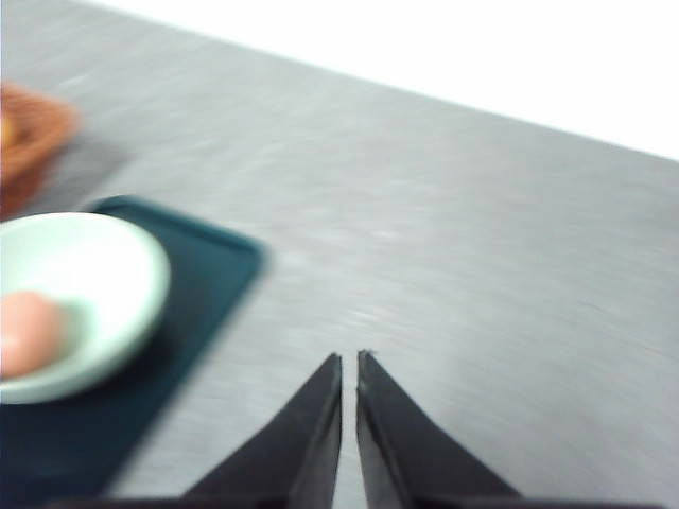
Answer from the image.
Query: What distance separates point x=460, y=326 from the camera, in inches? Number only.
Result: 15.0
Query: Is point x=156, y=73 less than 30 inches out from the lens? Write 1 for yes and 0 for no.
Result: 1
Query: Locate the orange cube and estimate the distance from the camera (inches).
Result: Not visible
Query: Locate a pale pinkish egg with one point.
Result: x=27, y=333
